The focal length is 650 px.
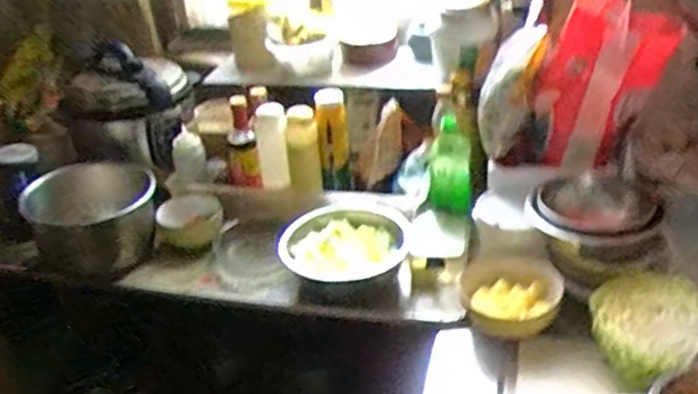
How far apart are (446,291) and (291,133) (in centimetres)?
46.1

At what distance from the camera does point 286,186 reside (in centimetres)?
138.7

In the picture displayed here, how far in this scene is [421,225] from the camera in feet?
3.966

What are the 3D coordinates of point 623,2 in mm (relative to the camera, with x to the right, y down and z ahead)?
(468, -331, 1105)

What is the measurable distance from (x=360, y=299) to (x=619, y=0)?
2.260ft

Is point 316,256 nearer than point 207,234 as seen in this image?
Yes

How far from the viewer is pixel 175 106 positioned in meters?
1.508

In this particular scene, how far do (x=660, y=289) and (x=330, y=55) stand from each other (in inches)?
35.21

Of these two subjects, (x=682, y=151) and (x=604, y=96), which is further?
(x=682, y=151)

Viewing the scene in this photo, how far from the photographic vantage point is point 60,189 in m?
1.316

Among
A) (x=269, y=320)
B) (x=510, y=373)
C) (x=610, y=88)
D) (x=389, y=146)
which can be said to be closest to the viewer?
(x=510, y=373)

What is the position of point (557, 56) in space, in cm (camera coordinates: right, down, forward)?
(35.3, -23.8, 109.9)

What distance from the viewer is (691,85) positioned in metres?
1.288

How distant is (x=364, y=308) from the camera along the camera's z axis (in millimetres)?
1169

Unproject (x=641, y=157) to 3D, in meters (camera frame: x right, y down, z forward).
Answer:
(0.607, -0.082, 1.347)

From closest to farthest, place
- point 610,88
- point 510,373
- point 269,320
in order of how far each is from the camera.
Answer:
1. point 510,373
2. point 610,88
3. point 269,320

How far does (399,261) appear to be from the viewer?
1.098m

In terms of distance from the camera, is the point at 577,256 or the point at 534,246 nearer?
the point at 577,256

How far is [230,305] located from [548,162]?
25.30 inches

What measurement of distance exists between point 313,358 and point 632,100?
0.748 meters

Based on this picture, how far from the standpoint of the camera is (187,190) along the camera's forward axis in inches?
53.86

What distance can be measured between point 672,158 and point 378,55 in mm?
691

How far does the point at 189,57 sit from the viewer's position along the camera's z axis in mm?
1786
